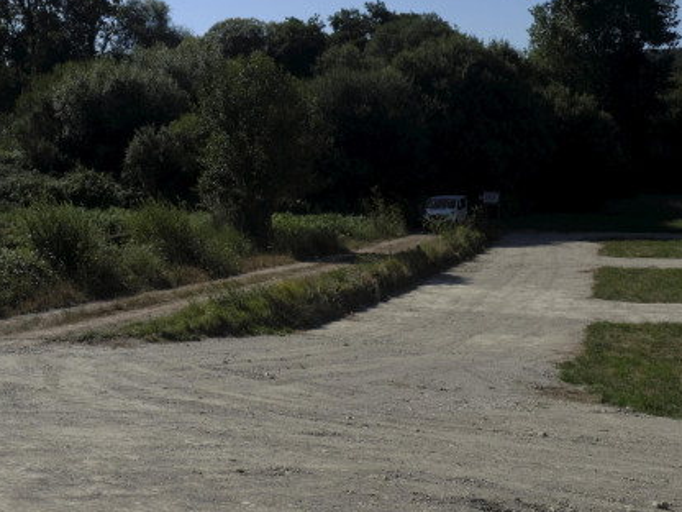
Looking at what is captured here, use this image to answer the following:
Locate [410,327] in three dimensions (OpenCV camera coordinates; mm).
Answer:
(1121, 1146, 16332)

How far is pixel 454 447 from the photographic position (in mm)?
8212

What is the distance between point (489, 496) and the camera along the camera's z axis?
6.70 meters

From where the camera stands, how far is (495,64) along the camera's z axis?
4654 centimetres

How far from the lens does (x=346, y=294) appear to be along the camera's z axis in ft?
60.6

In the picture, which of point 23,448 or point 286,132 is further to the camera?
point 286,132

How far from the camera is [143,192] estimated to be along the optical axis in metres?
35.6

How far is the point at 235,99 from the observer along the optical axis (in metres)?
25.4

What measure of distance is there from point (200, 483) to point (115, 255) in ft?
39.7

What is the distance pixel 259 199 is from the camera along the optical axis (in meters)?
25.7

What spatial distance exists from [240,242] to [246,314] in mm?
8438

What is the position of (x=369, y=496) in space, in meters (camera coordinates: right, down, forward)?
(0.18, 1.55, 6.57)

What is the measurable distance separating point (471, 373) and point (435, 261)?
1378cm

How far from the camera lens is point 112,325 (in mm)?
13957

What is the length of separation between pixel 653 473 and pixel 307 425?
2.88 metres

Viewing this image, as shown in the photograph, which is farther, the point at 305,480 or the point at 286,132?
the point at 286,132

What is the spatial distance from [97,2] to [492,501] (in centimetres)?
5493

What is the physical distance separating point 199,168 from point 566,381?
2423cm

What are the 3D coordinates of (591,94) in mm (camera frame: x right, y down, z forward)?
(13567, -8801, 54469)

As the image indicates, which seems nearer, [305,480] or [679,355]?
[305,480]

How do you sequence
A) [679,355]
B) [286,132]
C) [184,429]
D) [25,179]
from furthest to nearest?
[25,179] > [286,132] > [679,355] > [184,429]

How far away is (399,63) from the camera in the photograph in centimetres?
4573

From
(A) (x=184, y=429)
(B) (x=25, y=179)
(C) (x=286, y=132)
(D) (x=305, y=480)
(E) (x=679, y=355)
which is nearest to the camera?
(D) (x=305, y=480)
